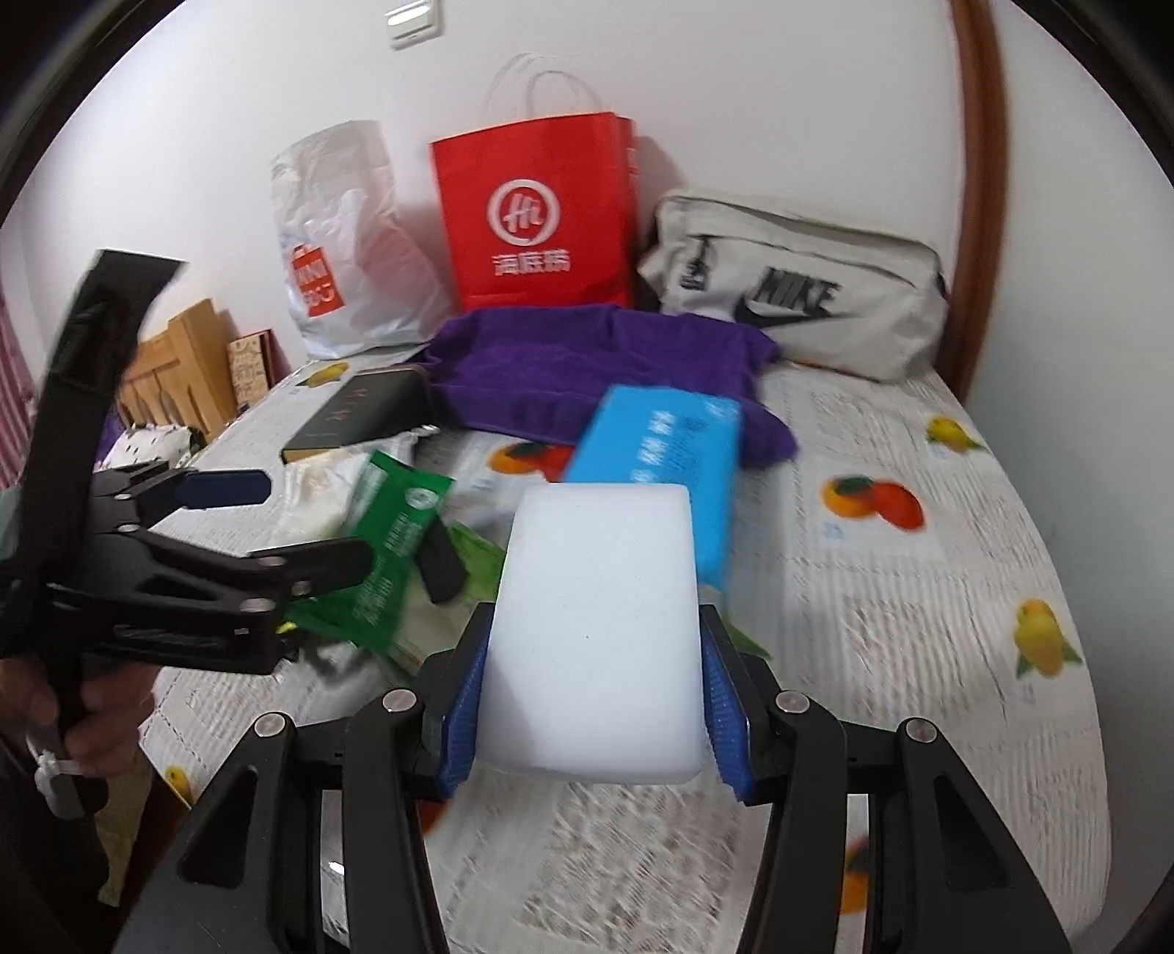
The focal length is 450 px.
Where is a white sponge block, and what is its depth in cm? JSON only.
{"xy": [593, 667], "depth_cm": 9.0}
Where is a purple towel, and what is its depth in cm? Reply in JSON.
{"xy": [523, 372], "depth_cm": 45.0}
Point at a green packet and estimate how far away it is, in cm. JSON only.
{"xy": [393, 508], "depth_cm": 22.3}
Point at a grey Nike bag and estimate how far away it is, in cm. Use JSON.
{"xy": [845, 299], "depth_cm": 39.0}
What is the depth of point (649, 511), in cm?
12.1
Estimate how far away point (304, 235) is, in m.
0.41
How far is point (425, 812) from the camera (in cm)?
15.3
